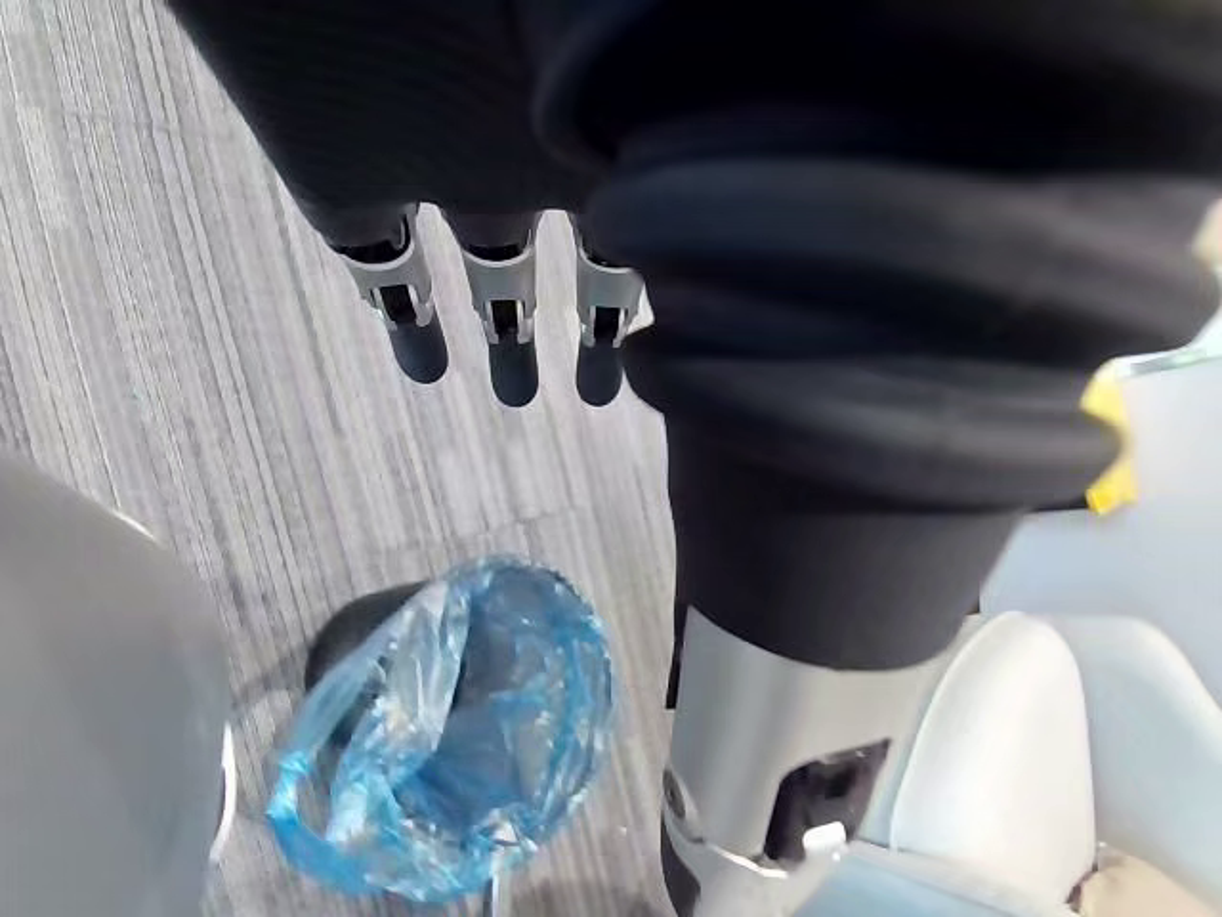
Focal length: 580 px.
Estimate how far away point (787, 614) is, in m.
0.069
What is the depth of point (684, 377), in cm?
6.2
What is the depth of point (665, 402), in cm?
6.6
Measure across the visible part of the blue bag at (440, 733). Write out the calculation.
Physical size ≈ 19.2 cm
Opposite edges: (361, 645), (539, 844)
Size in the image = √((539 - 361)² + (844 - 645)²) = 267 px
